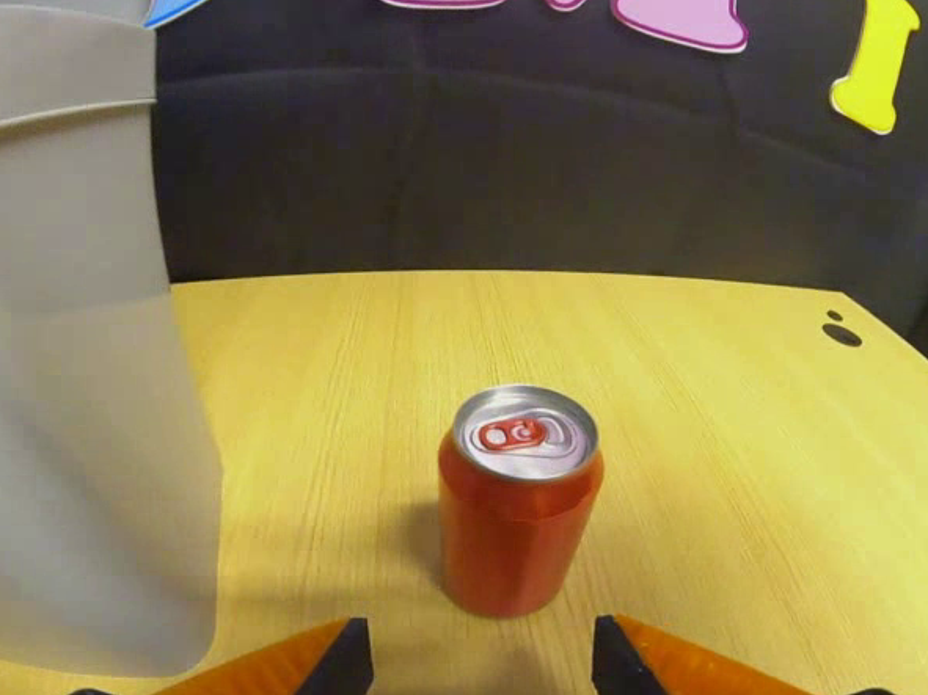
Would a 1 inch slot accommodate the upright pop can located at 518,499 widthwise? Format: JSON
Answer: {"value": false}
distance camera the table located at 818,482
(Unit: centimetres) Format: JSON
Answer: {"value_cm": 32.8}
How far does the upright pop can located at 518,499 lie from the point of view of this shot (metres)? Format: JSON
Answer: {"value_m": 0.181}
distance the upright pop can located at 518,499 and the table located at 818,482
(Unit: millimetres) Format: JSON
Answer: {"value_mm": 287}
